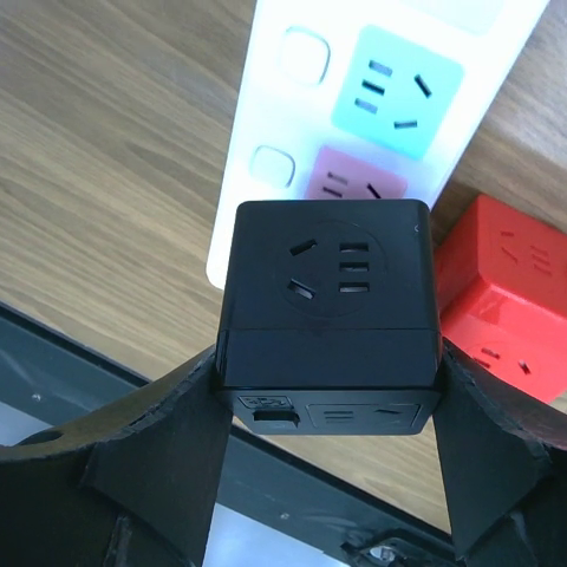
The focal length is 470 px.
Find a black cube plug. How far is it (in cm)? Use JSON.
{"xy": [330, 339], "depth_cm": 12.1}
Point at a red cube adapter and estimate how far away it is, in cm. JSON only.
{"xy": [521, 289], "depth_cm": 15.5}
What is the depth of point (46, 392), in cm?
38.5
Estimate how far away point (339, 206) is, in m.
0.14
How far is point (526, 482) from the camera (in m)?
0.06
